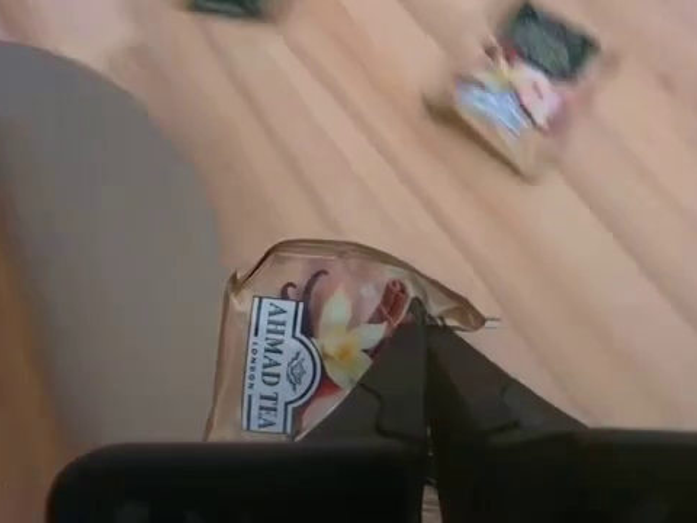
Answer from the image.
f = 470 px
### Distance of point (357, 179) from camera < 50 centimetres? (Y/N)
Y

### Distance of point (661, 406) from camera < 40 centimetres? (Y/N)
Y

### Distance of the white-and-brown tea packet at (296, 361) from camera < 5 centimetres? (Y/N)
N

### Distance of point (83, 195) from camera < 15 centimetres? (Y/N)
N

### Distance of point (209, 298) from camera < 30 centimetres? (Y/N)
Y

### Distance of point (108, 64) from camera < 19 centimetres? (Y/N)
N

